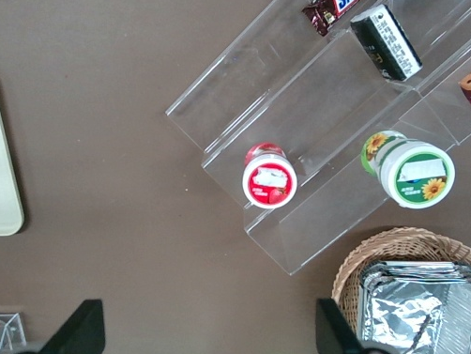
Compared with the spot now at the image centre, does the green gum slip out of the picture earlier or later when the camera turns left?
Earlier
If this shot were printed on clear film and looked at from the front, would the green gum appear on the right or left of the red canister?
Right
